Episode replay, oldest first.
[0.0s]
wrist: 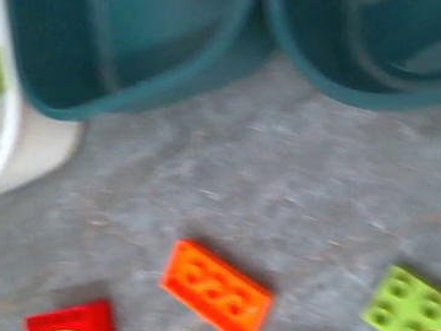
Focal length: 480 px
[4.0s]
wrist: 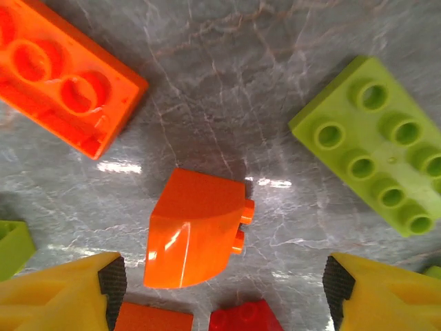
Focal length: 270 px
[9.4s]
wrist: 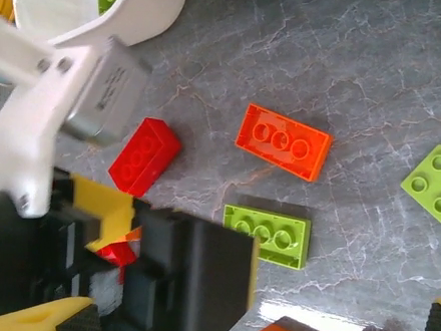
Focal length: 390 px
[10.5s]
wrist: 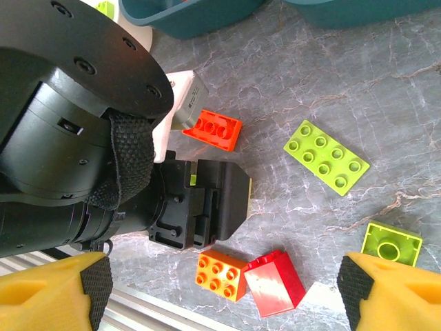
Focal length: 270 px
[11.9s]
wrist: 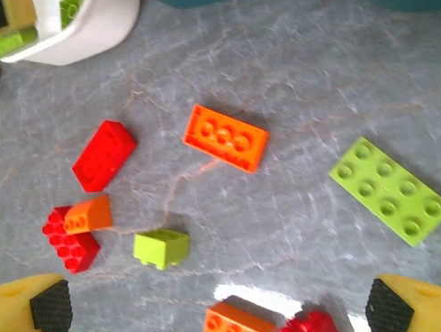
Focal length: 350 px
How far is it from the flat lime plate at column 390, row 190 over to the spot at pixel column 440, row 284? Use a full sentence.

The distance of the flat lime plate at column 390, row 190 from the spot at pixel column 440, row 284 is about 0.060 m.

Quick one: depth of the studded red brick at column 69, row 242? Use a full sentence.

Along the camera's viewing axis, the studded red brick at column 69, row 242 is 0.340 m out.

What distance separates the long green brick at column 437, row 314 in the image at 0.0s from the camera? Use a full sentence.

Along the camera's viewing axis, the long green brick at column 437, row 314 in the image at 0.0s is 0.206 m out.

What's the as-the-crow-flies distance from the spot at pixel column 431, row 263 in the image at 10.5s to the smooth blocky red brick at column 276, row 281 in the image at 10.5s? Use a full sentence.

The distance from the spot at pixel column 431, row 263 in the image at 10.5s to the smooth blocky red brick at column 276, row 281 in the image at 10.5s is 0.109 m.

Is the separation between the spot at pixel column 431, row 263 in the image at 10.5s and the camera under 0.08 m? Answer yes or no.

No.

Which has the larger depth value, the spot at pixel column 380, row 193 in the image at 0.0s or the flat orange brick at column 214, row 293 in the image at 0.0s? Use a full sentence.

For the spot at pixel column 380, row 193 in the image at 0.0s versus the flat orange brick at column 214, row 293 in the image at 0.0s, the deeper object is the flat orange brick at column 214, row 293 in the image at 0.0s.

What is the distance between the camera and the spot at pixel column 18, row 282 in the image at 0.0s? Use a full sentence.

Along the camera's viewing axis, the spot at pixel column 18, row 282 in the image at 0.0s is 0.381 m out.

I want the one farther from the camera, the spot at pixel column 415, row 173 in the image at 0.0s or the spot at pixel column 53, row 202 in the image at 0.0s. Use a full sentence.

In terms of distance to the camera, between the spot at pixel column 415, row 173 in the image at 0.0s and the spot at pixel column 53, row 202 in the image at 0.0s the larger belongs to the spot at pixel column 53, row 202 in the image at 0.0s.

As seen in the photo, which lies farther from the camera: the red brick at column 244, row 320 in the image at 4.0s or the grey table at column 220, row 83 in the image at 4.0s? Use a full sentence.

Comparing the grey table at column 220, row 83 in the image at 4.0s and the red brick at column 244, row 320 in the image at 4.0s, the more distant object is the red brick.

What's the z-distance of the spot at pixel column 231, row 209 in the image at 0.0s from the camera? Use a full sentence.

The z-distance from the camera to the spot at pixel column 231, row 209 in the image at 0.0s is 0.276 m.

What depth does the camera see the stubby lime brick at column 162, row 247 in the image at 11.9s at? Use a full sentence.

From where the picture was taken, the stubby lime brick at column 162, row 247 in the image at 11.9s is about 0.267 m away.

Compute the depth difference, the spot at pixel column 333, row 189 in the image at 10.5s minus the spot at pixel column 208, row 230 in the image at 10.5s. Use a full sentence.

Relative to the spot at pixel column 208, row 230 in the image at 10.5s, the spot at pixel column 333, row 189 in the image at 10.5s is further back by 0.033 m.

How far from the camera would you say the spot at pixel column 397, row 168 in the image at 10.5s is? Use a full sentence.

The spot at pixel column 397, row 168 in the image at 10.5s has a depth from the camera of 0.199 m.

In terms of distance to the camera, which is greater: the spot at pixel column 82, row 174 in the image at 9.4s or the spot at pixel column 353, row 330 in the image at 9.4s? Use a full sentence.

Of the spot at pixel column 82, row 174 in the image at 9.4s and the spot at pixel column 353, row 330 in the image at 9.4s, the more remote from the camera is the spot at pixel column 82, row 174 in the image at 9.4s.

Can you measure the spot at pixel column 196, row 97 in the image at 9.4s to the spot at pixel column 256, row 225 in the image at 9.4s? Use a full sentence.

Taking depth into account, the spot at pixel column 196, row 97 in the image at 9.4s and the spot at pixel column 256, row 225 in the image at 9.4s are 0.115 m apart.

